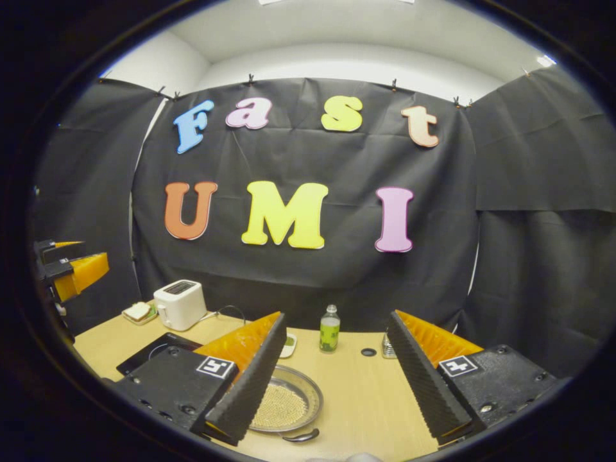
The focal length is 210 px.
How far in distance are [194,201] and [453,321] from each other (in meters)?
1.449

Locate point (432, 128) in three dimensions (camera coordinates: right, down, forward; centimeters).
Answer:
(62.1, -61.9, 79.9)

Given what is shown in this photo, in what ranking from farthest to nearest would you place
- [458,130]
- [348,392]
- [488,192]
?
[458,130] → [488,192] → [348,392]

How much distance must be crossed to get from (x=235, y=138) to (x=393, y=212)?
828 mm

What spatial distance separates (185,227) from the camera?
0.841 meters

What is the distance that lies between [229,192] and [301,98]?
2.141 feet

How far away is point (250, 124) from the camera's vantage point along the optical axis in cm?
87.6

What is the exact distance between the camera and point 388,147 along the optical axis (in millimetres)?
817

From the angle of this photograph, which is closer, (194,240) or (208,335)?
(208,335)

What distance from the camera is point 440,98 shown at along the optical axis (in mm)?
780

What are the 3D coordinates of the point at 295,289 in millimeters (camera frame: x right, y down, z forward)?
(-57, 278, 843)

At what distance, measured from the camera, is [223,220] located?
0.852 meters

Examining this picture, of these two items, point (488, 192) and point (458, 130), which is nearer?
point (488, 192)

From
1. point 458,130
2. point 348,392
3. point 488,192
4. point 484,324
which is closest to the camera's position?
point 348,392

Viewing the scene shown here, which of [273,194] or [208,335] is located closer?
[208,335]

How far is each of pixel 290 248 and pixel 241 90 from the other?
3.382 feet

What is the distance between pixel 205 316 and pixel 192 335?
6.06 inches

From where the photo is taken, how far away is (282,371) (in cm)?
42.5

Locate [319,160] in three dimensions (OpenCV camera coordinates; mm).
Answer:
(43, -350, 858)

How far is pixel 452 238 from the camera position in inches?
30.88

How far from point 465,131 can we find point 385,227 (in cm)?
82.0

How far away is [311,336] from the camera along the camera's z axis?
26.90 inches

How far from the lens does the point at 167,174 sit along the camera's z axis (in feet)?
2.766
